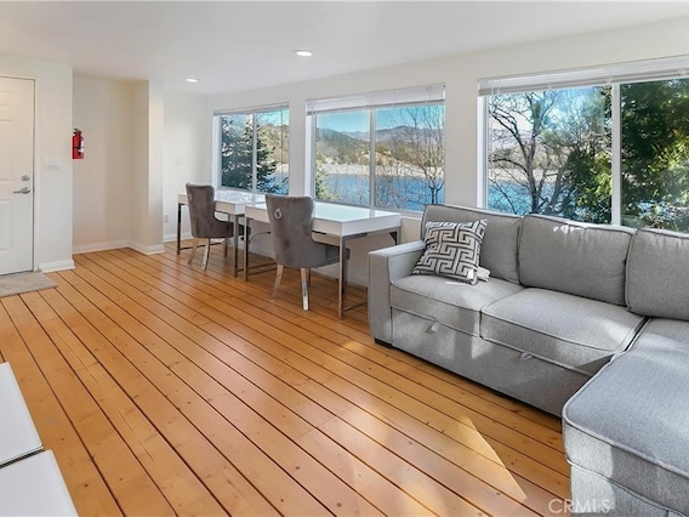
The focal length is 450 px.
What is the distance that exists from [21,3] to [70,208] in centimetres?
274

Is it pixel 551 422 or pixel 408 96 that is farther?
pixel 408 96

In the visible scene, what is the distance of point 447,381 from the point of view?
8.81ft

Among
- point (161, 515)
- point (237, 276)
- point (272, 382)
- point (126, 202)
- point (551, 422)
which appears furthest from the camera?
point (126, 202)

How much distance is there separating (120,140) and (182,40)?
10.0 feet

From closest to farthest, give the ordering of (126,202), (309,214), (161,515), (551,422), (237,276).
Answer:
(161,515), (551,422), (309,214), (237,276), (126,202)

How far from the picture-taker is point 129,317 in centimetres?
373

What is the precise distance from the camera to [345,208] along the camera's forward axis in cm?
463

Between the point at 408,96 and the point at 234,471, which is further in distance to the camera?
the point at 408,96

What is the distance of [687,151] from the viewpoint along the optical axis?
2781 millimetres

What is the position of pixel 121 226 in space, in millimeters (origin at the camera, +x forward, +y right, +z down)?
(6417, -3120, -452)

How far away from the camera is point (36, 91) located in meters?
4.86

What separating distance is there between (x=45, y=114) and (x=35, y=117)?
0.32 ft

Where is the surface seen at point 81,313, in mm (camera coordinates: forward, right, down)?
(3811, -2180, 459)

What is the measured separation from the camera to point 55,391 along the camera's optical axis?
8.36 ft

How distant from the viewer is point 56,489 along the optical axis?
798 millimetres

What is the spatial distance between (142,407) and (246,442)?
2.23 ft

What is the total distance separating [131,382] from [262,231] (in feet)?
11.1

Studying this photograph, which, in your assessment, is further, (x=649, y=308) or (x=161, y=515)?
(x=649, y=308)

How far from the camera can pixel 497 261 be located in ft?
10.2

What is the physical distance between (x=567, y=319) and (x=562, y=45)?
2055 millimetres

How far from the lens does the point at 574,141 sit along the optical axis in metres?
3.27

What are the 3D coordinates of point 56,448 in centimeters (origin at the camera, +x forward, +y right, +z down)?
(205, -128, 85)
